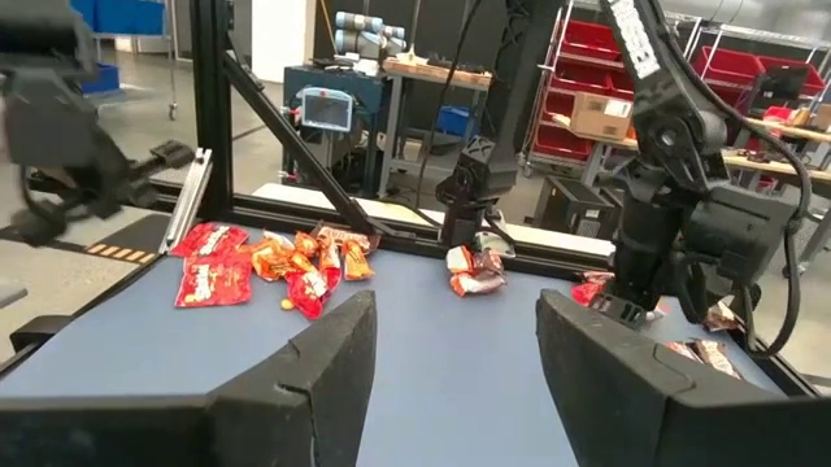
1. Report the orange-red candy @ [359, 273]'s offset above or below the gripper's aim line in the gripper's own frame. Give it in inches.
6.7 inches down
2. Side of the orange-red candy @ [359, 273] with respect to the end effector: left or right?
left
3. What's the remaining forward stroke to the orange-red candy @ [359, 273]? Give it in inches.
14.7 inches
